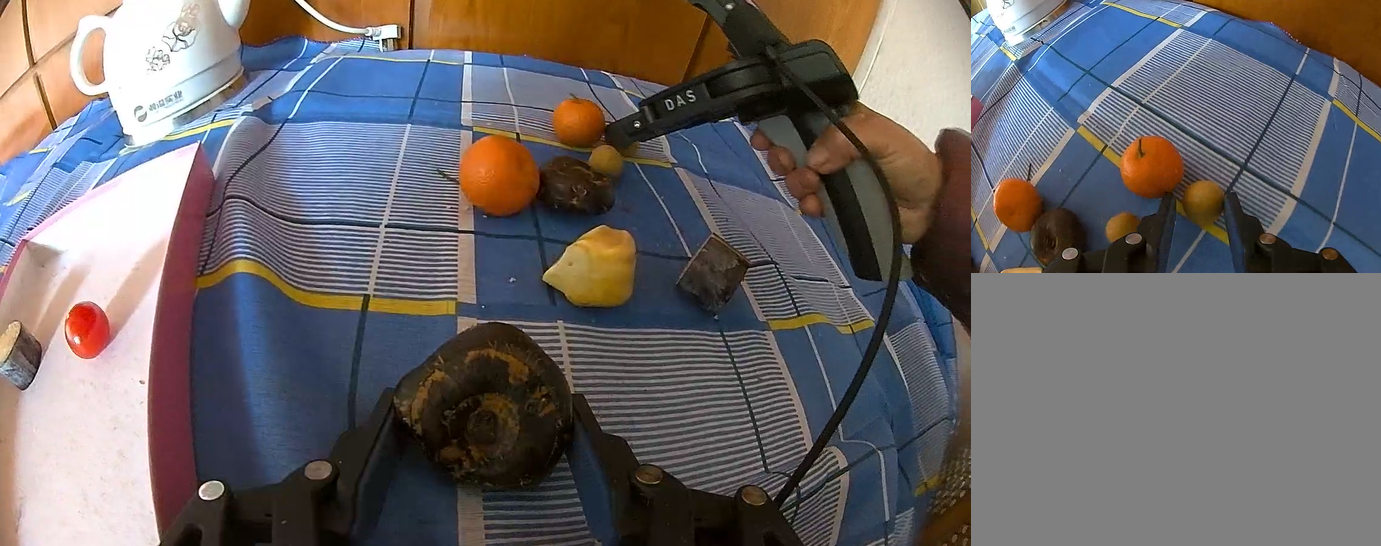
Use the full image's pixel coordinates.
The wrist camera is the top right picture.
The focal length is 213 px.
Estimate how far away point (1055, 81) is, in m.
0.182
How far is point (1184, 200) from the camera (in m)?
0.127
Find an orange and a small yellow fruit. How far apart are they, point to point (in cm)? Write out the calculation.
Orange: at (1152, 166), depth ≈ 11.7 cm
Small yellow fruit: at (1203, 201), depth ≈ 12.1 cm
Offset in the image plane ≈ 3.6 cm
Depth offset = 12.1 − 11.7 = 0.4 cm
Distance = √(offset in the image plane² + depth offset²) = √(3.6² + 0.4²) = 3.6 cm
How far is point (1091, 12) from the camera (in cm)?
24.4
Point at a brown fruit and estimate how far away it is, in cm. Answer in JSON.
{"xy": [1054, 234], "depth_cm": 10.3}
